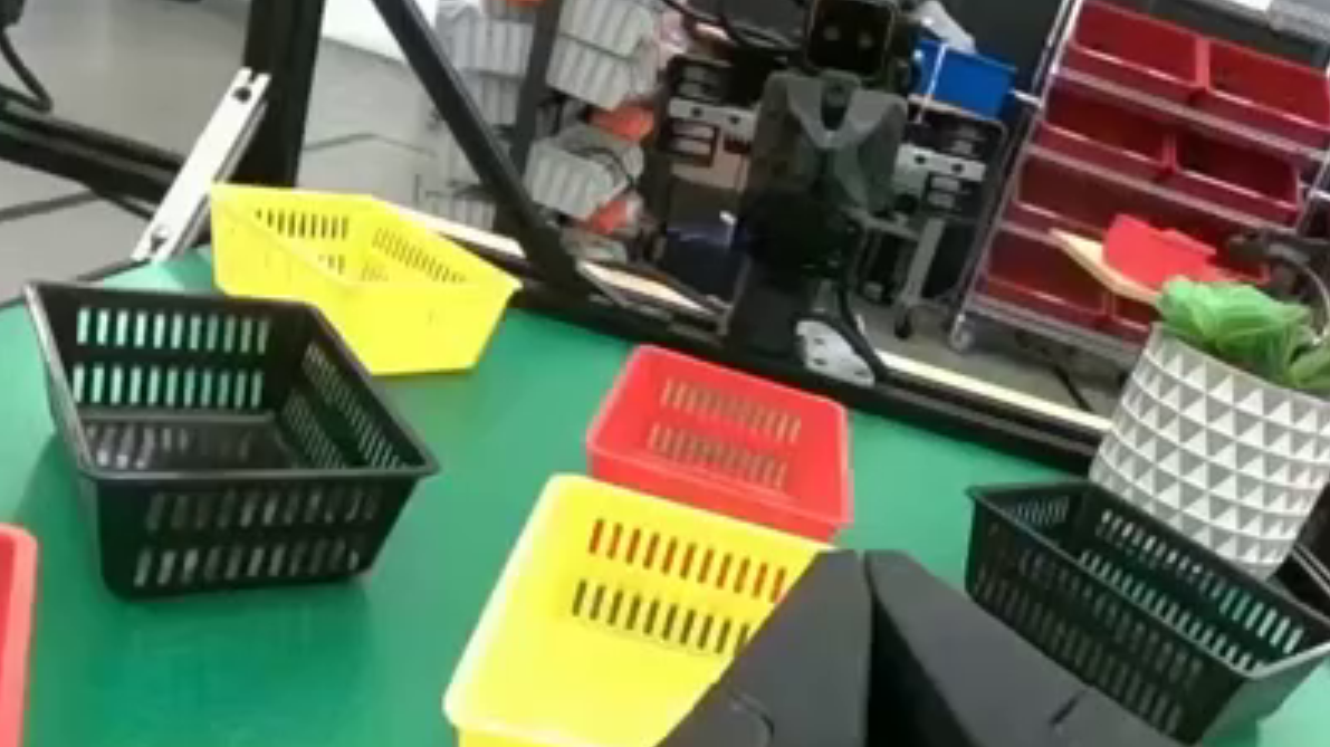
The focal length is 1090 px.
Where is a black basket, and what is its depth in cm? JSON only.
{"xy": [1154, 618], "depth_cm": 44.1}
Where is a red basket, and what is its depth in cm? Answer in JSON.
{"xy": [721, 440], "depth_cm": 55.7}
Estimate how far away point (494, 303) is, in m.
0.57
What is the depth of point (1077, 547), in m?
0.56
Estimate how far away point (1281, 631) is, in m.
0.49
